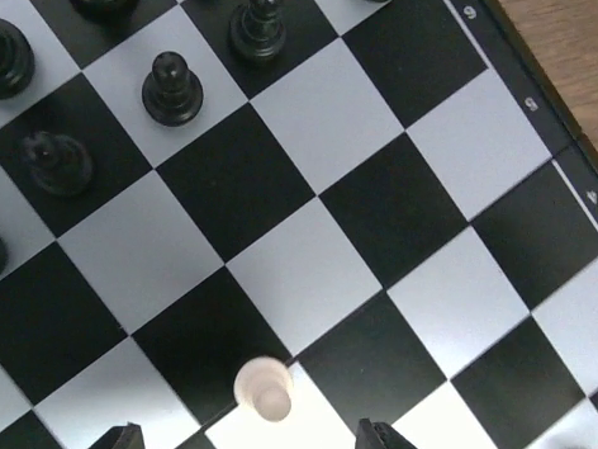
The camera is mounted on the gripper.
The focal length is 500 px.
Q: distance between the cream-white pawn at 264,384 and the board at 383,211?

5.8 cm

How wide do my fingers need to spread to hold the cream-white pawn at 264,384?

1.5 cm

